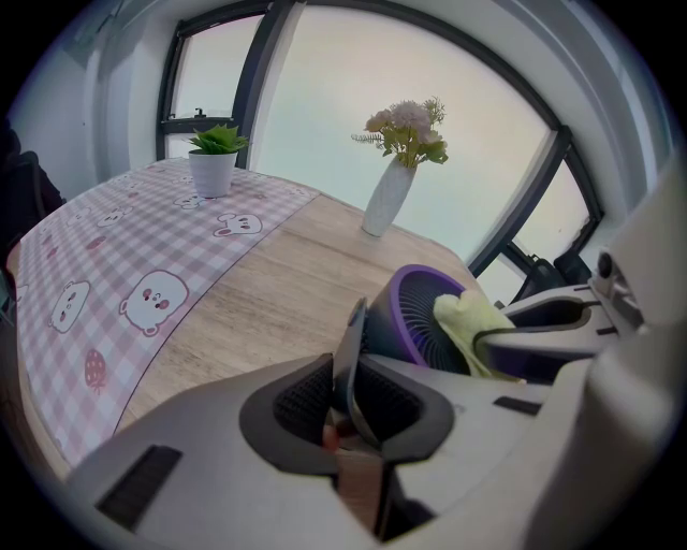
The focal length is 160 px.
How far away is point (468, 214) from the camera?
79.5 cm

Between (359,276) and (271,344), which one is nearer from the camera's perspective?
(271,344)

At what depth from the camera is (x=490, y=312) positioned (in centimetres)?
9.7

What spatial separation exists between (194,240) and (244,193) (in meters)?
0.21

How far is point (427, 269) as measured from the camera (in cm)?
16.6

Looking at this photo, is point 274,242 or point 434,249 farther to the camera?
point 434,249

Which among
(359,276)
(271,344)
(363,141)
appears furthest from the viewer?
(363,141)

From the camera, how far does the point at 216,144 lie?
0.688ft

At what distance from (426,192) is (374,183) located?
29.9cm

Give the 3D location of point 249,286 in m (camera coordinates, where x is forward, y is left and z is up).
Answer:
(0.178, 0.111, -0.014)

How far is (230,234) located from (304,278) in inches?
5.77

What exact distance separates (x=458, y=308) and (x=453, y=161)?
0.97 m

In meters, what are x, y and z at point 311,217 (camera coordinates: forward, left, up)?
(0.358, 0.071, 0.132)

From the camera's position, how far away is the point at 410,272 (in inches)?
5.85

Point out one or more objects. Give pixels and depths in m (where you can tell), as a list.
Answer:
- cloth (472, 320): 0.098 m
- fan (414, 322)

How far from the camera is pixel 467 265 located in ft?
3.19

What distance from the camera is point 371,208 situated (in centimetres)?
36.2

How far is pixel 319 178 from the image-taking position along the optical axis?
2.782 ft
